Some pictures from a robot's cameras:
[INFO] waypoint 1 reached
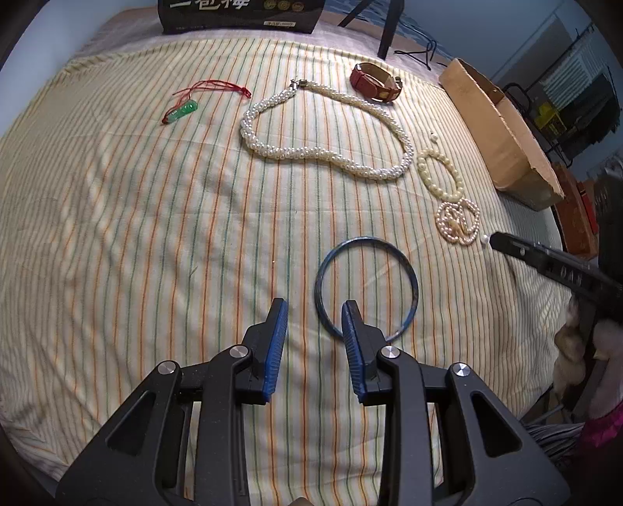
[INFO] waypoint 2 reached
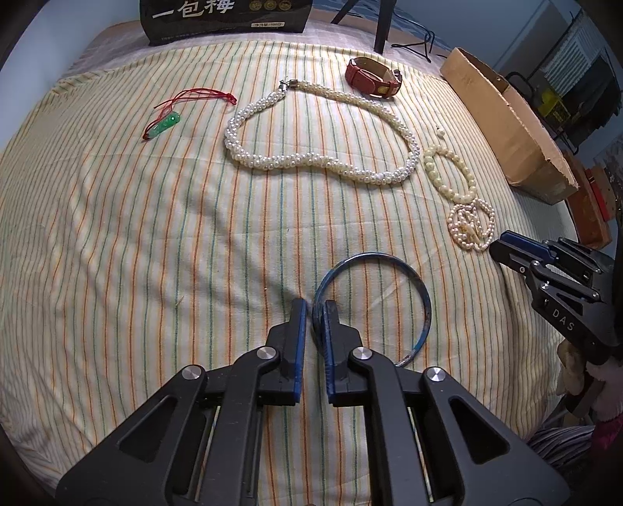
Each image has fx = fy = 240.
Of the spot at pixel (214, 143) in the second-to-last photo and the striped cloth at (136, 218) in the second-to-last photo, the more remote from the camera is the spot at pixel (214, 143) in the second-to-last photo.
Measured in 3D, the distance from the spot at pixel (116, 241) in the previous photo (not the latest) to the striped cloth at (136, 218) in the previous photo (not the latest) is 0.8 inches.
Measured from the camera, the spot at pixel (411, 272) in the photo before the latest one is 6.2 inches away.
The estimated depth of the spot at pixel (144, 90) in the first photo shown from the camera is 5.8 inches.
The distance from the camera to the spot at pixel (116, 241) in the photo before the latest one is 4.3 inches.
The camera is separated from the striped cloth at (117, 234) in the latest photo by 4.3 inches.
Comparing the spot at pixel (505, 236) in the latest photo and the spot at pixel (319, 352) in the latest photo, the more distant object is the spot at pixel (505, 236) in the latest photo.
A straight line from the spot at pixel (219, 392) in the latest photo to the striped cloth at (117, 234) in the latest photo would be 4.4 inches long.
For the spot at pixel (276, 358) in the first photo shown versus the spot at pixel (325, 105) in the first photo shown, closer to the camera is the spot at pixel (276, 358) in the first photo shown.
